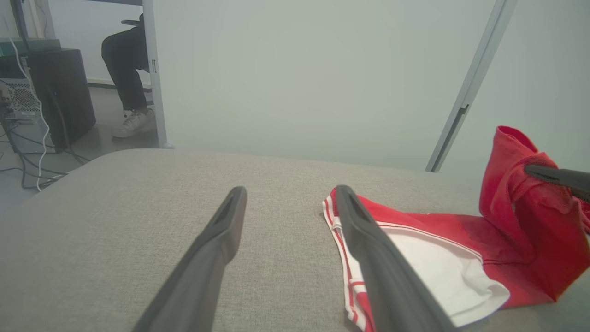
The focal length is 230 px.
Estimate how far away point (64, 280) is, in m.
0.190
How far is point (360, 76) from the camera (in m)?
0.709
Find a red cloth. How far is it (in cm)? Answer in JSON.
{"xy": [527, 238], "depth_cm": 27.5}
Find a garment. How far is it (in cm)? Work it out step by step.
Pixel: (123, 45)
Opposite edges: (121, 31), (131, 110)
Span in the image = sqrt((131 - 121)**2 + (110 - 31)**2) = 80 px
Physical span ~ 45.4 cm
Distance = focal length * physical span / span in the image = 230 * 45.4 / 80 = 130.5 cm
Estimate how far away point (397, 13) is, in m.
0.631
